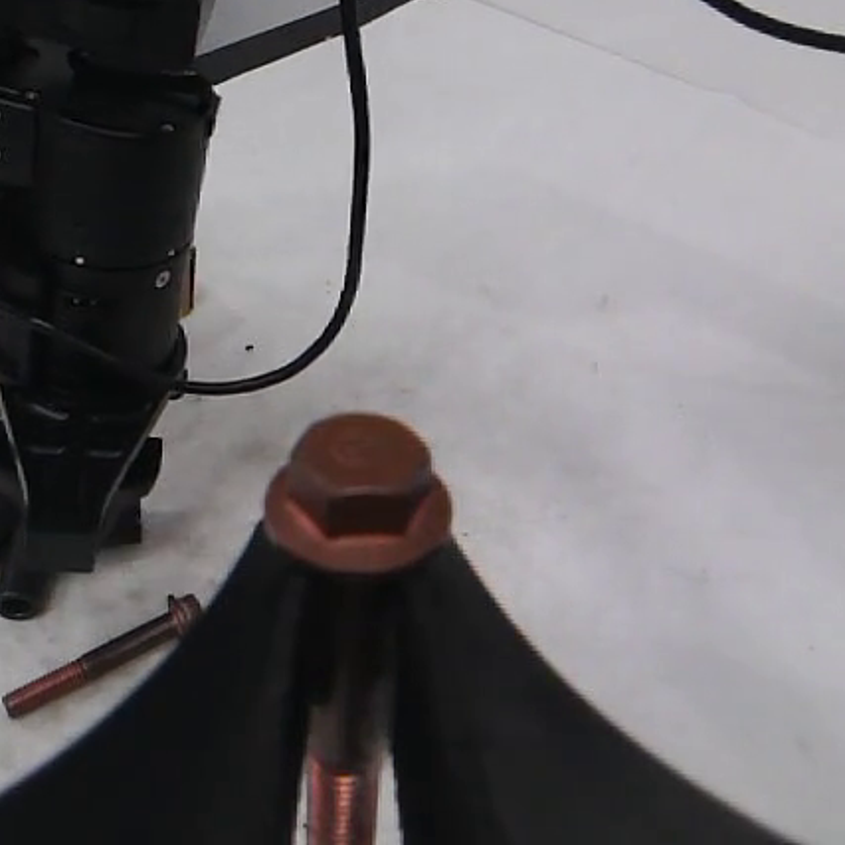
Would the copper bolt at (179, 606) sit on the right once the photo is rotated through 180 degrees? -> yes
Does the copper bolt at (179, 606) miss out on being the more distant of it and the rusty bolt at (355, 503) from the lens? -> no
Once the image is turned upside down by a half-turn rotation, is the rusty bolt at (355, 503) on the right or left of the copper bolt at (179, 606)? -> left
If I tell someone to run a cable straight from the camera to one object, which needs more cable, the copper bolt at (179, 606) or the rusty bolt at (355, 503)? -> the copper bolt
